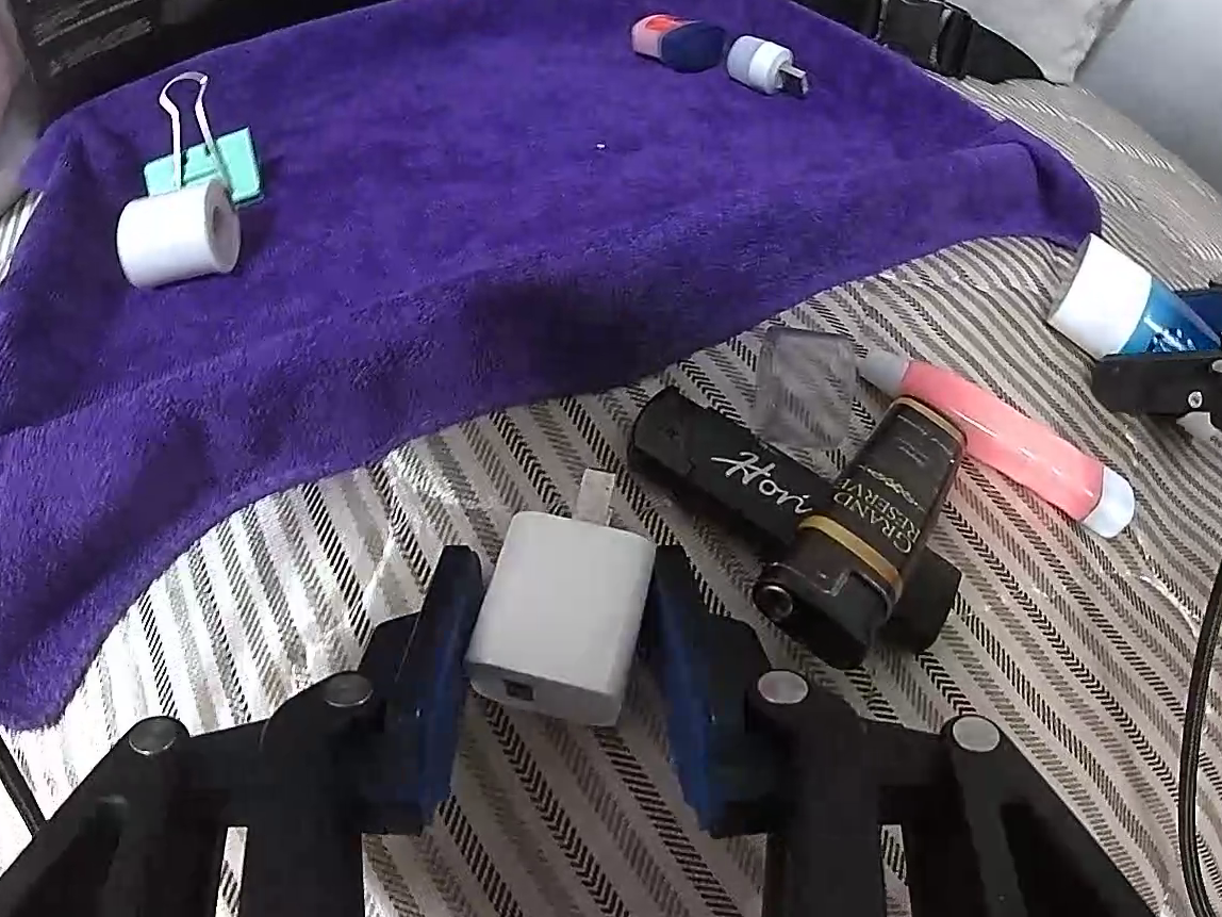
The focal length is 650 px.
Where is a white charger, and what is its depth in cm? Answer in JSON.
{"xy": [568, 593], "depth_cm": 10.1}
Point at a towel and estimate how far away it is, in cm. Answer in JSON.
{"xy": [504, 209], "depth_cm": 19.7}
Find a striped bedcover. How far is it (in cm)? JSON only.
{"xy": [562, 906], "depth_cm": 8.8}
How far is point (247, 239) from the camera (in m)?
0.19
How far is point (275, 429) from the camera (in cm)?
12.4
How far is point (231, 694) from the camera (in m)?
0.11
